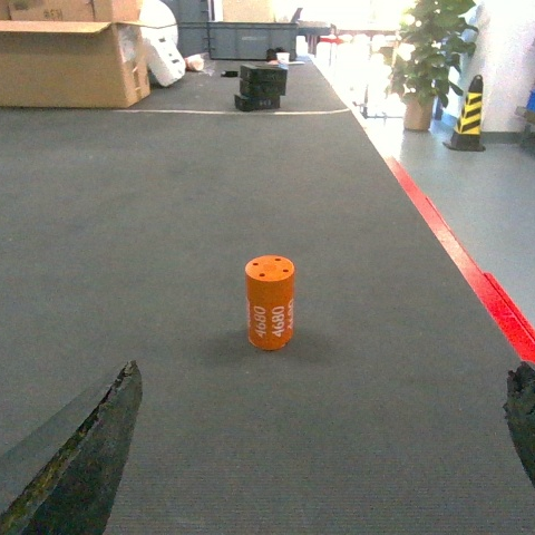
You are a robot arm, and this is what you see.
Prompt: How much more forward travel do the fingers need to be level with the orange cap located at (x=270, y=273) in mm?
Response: 266 mm

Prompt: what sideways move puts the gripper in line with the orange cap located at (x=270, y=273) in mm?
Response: 21 mm to the left

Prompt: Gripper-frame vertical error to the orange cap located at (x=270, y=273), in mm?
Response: 125 mm down

